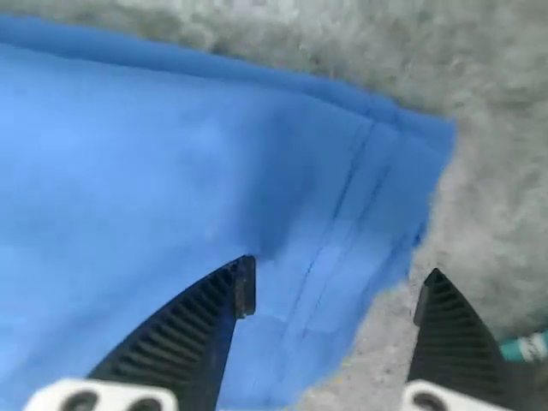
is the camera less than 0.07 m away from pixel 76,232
no
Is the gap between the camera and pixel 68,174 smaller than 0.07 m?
no
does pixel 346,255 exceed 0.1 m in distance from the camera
yes
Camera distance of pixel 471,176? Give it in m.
0.125 m
